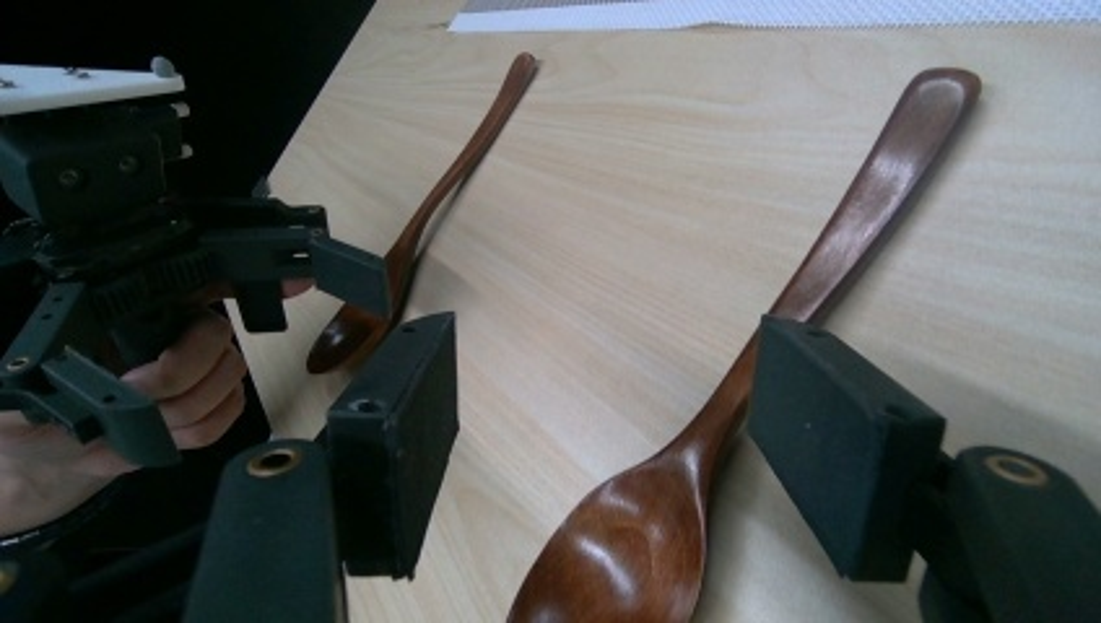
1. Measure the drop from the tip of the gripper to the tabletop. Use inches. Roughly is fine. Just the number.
2
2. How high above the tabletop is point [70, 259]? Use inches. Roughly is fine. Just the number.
5
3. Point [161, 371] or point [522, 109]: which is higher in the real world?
point [161, 371]
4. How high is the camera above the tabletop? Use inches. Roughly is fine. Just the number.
5
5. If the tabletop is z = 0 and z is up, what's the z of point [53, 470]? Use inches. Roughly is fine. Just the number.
3
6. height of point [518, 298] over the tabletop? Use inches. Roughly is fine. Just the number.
0
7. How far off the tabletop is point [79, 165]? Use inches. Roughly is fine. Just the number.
5
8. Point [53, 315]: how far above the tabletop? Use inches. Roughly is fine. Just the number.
5
